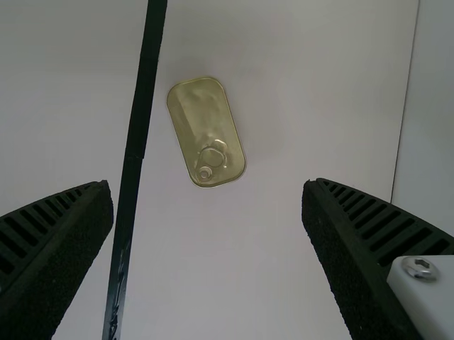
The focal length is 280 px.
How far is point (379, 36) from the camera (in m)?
0.34
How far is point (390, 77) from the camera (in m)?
0.34
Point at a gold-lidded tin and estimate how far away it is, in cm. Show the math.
Position in the image: (197, 104)
Edges: (190, 80), (223, 183)
Size in pixels = sqrt((223 - 190)**2 + (183 - 80)**2) = 108 px
Physical size ~ 9.8 cm
Depth = focal length * physical size / size in pixels = 280 * 9.8 / 108 = 25.4 cm
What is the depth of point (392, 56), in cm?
34.2
